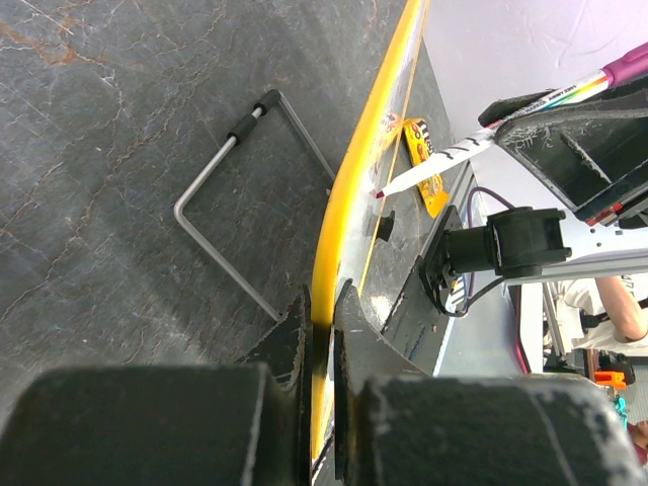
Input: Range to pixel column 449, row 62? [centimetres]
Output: It's 70.3 centimetres away.
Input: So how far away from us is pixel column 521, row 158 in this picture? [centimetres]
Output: Looks like 20.8 centimetres.
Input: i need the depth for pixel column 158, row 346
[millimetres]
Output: 203 millimetres from the camera.
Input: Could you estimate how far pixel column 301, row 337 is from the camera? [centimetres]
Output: It's 9.5 centimetres away.
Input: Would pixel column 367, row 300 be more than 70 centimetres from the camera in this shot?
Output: No
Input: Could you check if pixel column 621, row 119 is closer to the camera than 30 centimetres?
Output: Yes
